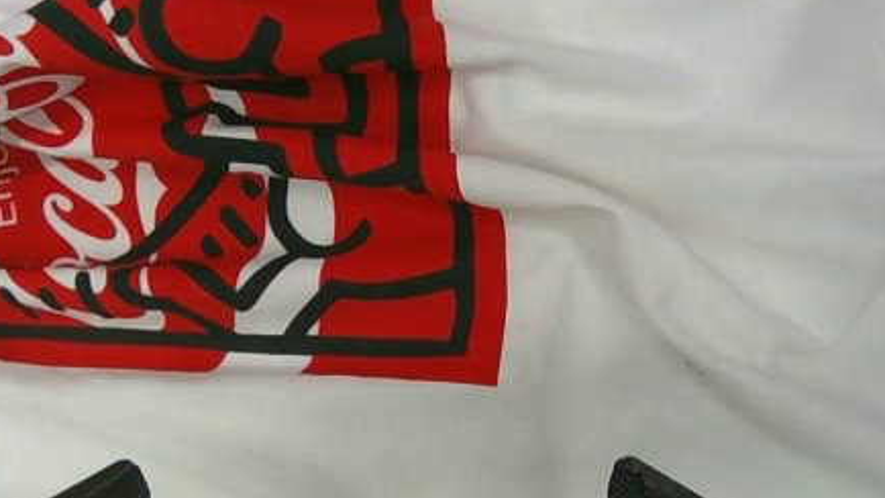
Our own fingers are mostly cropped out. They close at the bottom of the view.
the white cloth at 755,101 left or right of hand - right
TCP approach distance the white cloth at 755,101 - 0.129 meters
